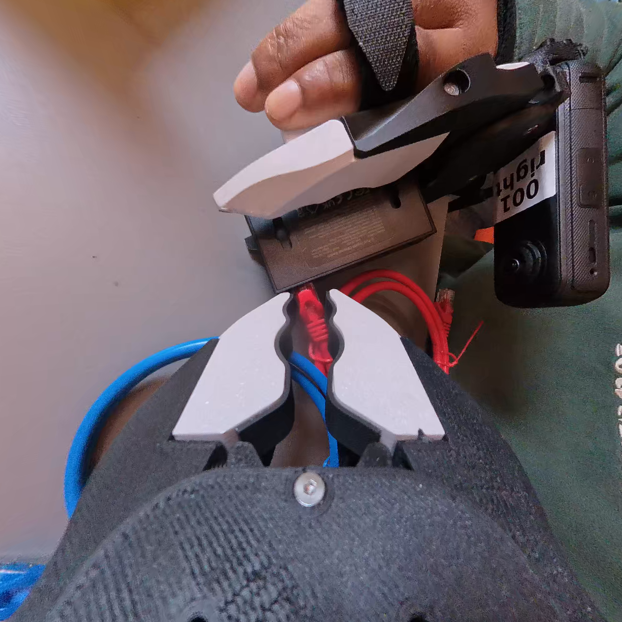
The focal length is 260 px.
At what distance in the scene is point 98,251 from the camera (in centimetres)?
12.3

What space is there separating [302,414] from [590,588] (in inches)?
8.16

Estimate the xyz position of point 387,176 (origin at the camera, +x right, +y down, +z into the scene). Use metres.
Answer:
(0.033, -0.058, 0.113)

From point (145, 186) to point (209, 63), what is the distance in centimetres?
8.7

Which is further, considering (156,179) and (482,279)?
(482,279)

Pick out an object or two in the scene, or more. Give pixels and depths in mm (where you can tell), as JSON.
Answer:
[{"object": "green sleeve", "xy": [538, 404], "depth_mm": 201}, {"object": "blue cord", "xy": [113, 397]}, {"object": "red ethernet plug", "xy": [311, 319], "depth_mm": 134}, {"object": "red coil", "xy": [397, 289], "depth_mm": 188}, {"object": "switch", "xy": [336, 245], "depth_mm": 125}]

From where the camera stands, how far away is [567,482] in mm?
180

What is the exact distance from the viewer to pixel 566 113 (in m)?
0.116

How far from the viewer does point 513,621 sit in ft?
0.120

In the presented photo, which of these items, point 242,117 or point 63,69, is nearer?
point 63,69

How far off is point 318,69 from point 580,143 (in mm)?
120

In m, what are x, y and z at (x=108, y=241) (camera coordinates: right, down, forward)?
(-0.097, -0.033, 0.125)

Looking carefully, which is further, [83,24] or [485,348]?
[485,348]

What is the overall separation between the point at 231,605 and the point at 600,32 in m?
0.386

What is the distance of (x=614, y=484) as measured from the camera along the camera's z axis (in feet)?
0.547

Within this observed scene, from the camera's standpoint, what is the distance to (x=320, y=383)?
0.439 feet

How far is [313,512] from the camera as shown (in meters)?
0.047

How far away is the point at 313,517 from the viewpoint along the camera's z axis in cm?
4.6
